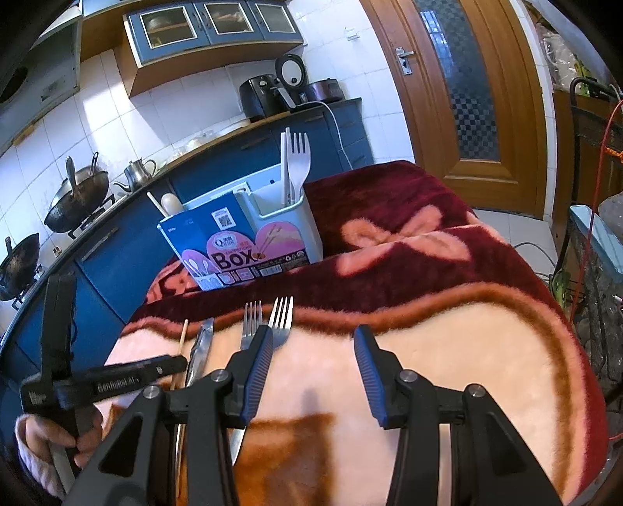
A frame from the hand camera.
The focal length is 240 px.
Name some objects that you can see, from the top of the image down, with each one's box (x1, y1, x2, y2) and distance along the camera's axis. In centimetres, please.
1. black air fryer: [239, 74, 288, 122], 95.5 cm
2. blue wall cabinet: [273, 110, 343, 181], 110.9 cm
3. blue wall cabinet: [171, 129, 280, 203], 80.1 cm
4. metal fork: [287, 133, 311, 204], 23.5 cm
5. blue wall cabinet: [339, 139, 374, 170], 131.6 cm
6. silver kettle: [113, 159, 157, 193], 79.0 cm
7. blue wall cabinet: [76, 184, 174, 323], 53.0 cm
8. metal fork: [230, 297, 294, 466], 21.6 cm
9. metal fork: [240, 300, 263, 350], 23.0 cm
10. silver table knife: [172, 318, 214, 497], 21.3 cm

